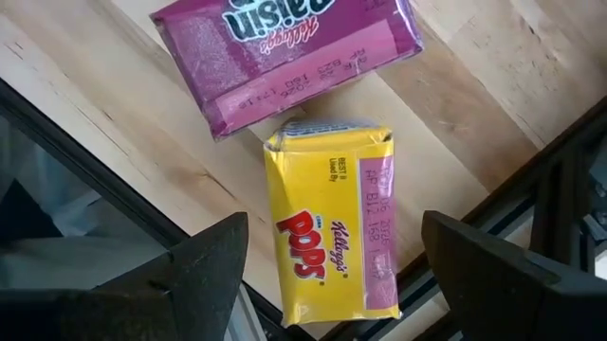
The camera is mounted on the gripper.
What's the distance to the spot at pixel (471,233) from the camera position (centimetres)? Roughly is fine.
9 cm
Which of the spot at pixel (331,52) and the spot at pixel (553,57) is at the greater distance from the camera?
the spot at pixel (553,57)
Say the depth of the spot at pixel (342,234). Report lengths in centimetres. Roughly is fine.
10 cm
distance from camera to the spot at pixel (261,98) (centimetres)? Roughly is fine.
9 cm
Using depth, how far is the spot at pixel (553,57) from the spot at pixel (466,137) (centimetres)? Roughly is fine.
7 cm
